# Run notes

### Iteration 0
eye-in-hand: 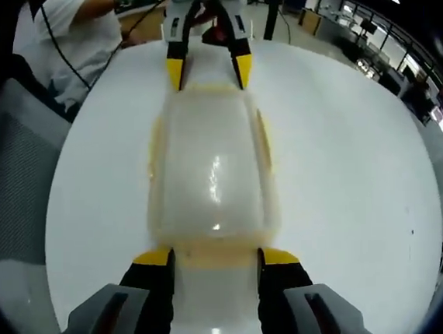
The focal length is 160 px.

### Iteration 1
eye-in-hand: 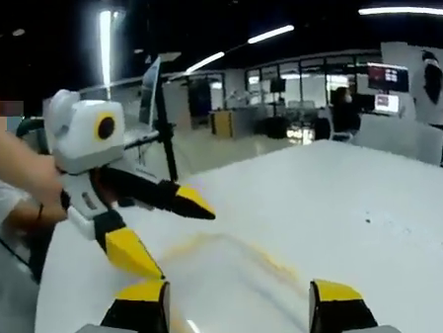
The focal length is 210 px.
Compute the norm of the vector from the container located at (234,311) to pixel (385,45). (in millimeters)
I'd say 5647 millimetres.

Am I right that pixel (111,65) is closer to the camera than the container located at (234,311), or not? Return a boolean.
False

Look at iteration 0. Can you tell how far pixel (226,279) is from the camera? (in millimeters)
Estimated at 112 millimetres.

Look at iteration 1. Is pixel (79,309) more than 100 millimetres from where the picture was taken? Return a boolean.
True

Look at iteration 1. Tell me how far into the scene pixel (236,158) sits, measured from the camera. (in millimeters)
I'd say 3500 millimetres.

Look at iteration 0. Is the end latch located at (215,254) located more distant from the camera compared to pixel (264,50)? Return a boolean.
False

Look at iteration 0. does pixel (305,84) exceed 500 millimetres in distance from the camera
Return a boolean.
False

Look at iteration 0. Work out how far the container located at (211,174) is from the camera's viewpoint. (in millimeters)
Estimated at 151 millimetres.

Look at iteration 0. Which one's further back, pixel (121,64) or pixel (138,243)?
It's pixel (121,64).

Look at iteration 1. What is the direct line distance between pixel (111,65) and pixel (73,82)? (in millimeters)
They're about 1189 millimetres apart.

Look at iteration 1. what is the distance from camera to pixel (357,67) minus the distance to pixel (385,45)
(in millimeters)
The gap is 891 millimetres.

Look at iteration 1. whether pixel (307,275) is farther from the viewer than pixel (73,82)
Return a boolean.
False

